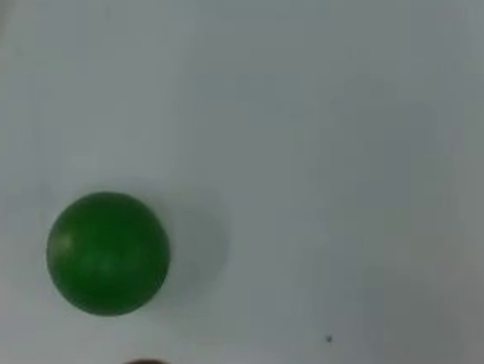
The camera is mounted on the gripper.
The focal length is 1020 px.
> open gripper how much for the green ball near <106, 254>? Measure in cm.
4.3 centimetres
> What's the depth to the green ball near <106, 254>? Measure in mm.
347 millimetres
